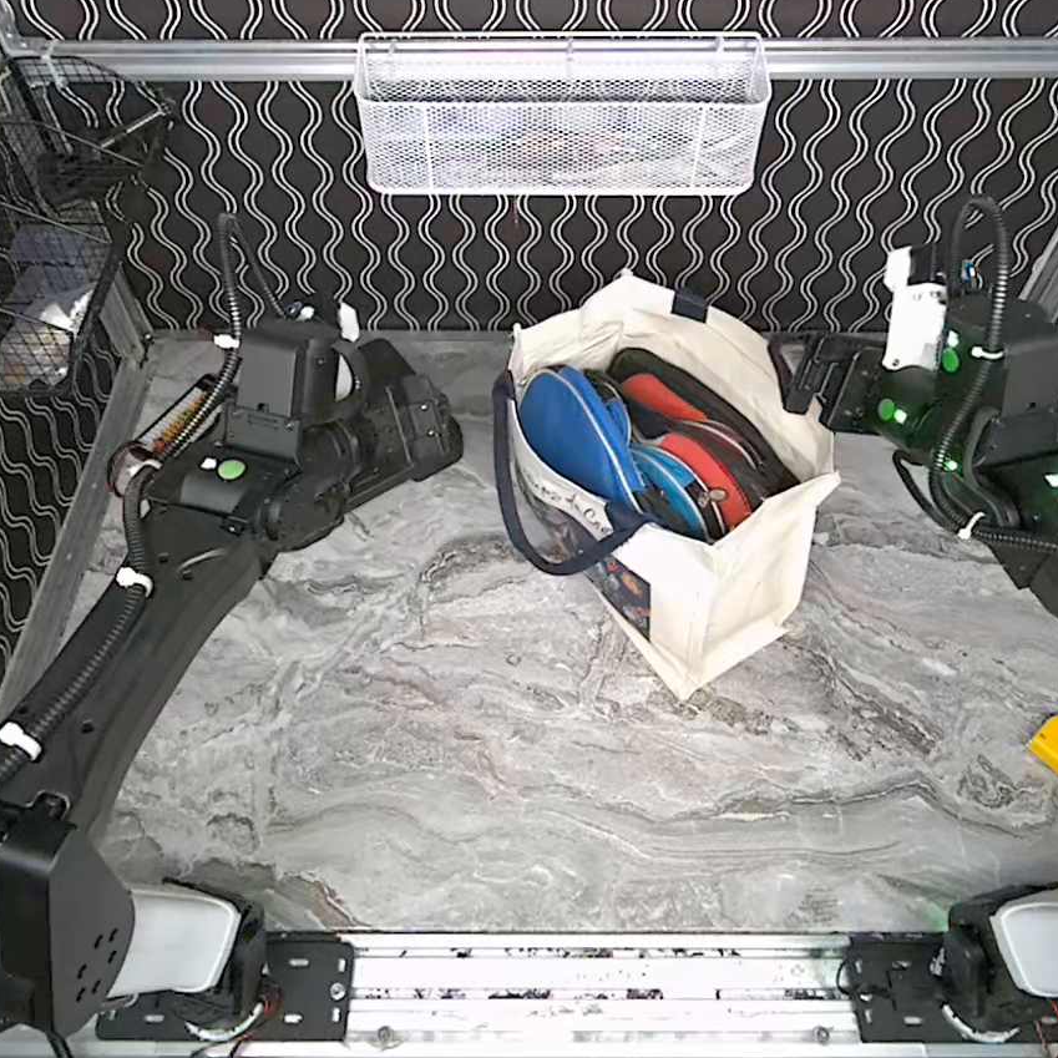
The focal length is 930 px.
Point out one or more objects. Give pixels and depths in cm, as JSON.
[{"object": "red paddle case", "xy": [729, 452], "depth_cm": 88.3}, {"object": "teal paddle case", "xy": [672, 500], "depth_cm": 84.8}, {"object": "royal blue paddle case", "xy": [570, 413], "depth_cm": 85.9}]
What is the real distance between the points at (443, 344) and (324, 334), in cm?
60.5
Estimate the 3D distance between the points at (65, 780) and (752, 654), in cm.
67.8
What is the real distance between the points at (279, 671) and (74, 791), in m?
0.52
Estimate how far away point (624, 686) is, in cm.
92.7
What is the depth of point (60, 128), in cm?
101.5
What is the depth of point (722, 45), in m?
0.92
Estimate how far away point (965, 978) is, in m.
0.68
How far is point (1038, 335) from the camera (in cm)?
54.2
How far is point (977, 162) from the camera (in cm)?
106.9
